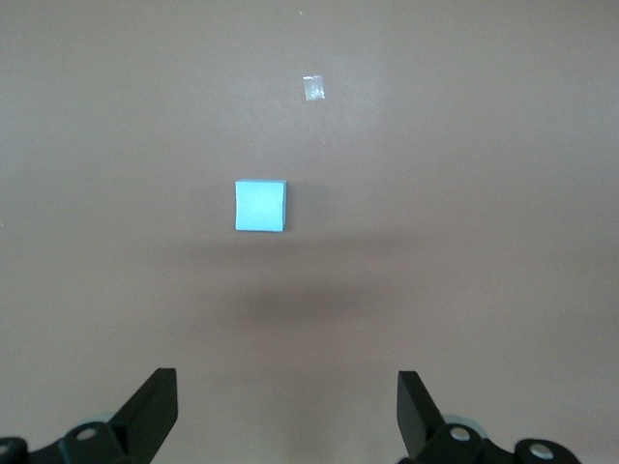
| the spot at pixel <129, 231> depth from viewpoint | 20.9 inches |
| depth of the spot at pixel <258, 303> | 21.9 inches |
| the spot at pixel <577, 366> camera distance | 23.3 inches |
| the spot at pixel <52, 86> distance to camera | 19.2 inches |
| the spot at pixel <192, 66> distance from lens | 19.1 inches |
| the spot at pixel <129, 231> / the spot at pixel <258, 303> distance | 8.3 inches |
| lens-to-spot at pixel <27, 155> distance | 19.9 inches |
